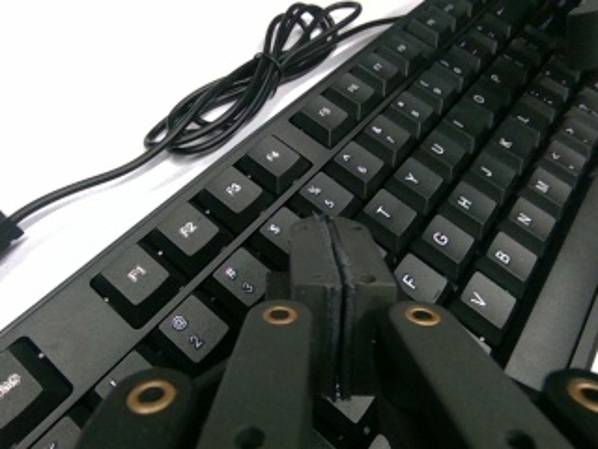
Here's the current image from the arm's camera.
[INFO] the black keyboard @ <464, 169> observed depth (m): 0.150
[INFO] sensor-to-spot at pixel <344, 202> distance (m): 0.128
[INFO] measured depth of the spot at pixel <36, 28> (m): 0.182
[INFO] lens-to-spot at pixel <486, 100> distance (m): 0.166
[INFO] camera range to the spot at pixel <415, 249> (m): 0.124
